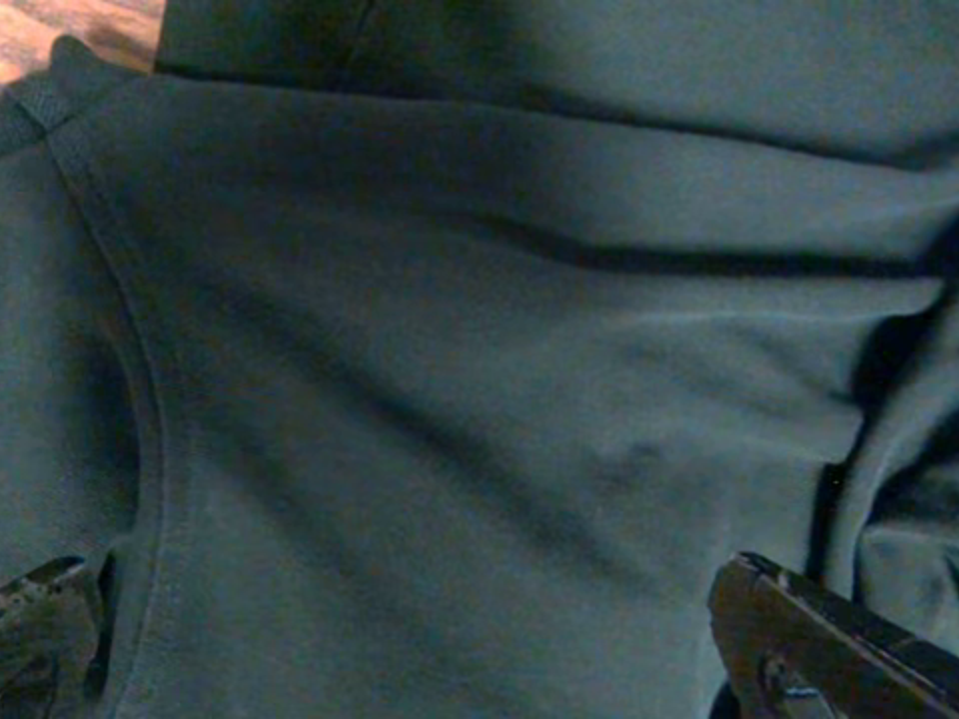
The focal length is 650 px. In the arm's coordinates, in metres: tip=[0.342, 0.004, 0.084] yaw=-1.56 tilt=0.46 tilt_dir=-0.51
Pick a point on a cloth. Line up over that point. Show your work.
Cloth: pixel (436, 346)
Spot straight below the gripper: (325, 455)
Gap right in the image ~ 0.032 m
Gap up in the image ~ 0.032 m
Image right, in the arm's axes = (cos(yaw), sin(yaw)) = (cos(-1.56), sin(-1.56)) = (0.011, -1.000)
Image up, in the arm's axes = (-sin(yaw), cos(yaw)) = (1.000, 0.011)
Move = gap right * image right + gap up * image up = 0.032 * (0.011, -1.000) + 0.032 * (1.000, 0.011) = (0.032, -0.032) m
Target = tip + move = (0.342, 0.004) + (0.032, -0.032) = (0.374, -0.028) m
Length of the move = sqrt(0.032**2 + (-0.032)**2) = 0.045 m
Already lined up (within 0.02 m)? 0.045 >= 0.02, so no
